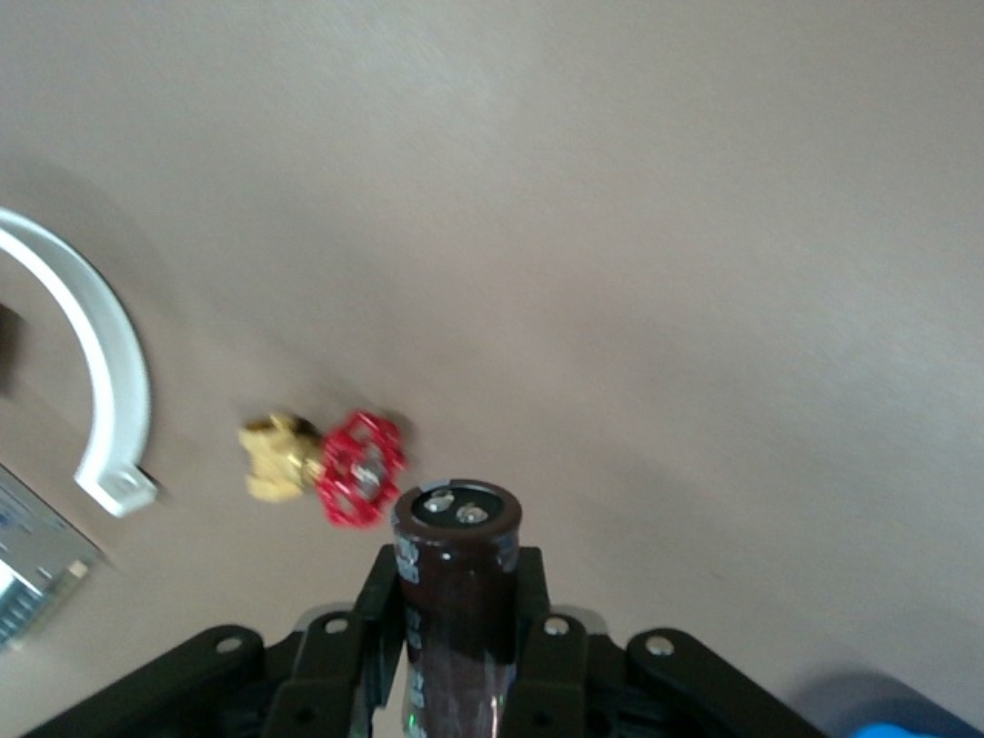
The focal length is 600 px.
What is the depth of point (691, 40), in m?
0.222
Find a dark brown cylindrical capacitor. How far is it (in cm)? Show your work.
Location: (455, 526)
Edge pixels: (406, 608), (514, 608)
Span in the image = 514 − 406 = 108 px
Real span ≈ 2.4 cm
Depth = focal length × real span ÷ span in the image = 600 × 2.4 ÷ 108 = 13.3 cm
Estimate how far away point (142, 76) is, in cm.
25.2
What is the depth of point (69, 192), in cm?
27.1
